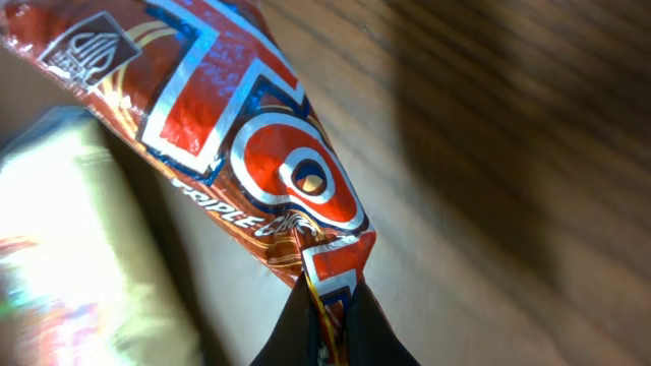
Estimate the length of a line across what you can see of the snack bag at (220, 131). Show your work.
Real size ~ 3.6 cm
Endpoints: (172, 181), (288, 63)
Size in pixels = sqrt((288 - 172)**2 + (181 - 63)**2) = 165 px
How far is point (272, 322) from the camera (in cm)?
18.1
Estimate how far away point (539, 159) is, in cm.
11.8
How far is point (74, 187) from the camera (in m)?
0.177
